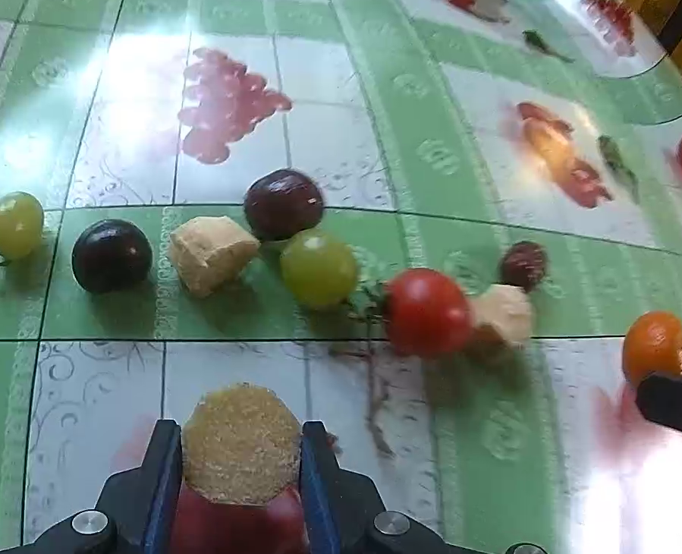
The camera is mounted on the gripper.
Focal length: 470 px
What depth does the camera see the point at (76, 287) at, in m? The point at (76, 287) sits about 0.153m away.
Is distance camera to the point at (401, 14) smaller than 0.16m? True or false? False.
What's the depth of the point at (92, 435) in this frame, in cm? Its depth is about 12.9cm.
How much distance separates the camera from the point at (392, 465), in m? Close to 0.153m.
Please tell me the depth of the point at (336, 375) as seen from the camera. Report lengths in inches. It's 6.4in away.
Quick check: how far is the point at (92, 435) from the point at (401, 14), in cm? 34.4cm
